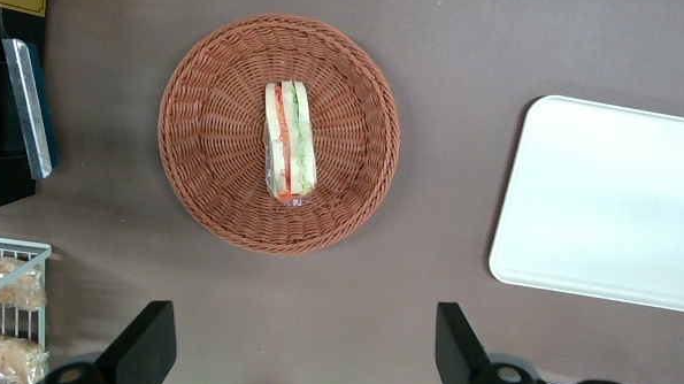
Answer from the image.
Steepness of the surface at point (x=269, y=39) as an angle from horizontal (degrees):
60
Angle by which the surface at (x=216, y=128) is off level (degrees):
2
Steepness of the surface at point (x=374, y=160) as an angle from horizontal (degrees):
62
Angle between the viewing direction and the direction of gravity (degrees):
16
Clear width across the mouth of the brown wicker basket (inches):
11
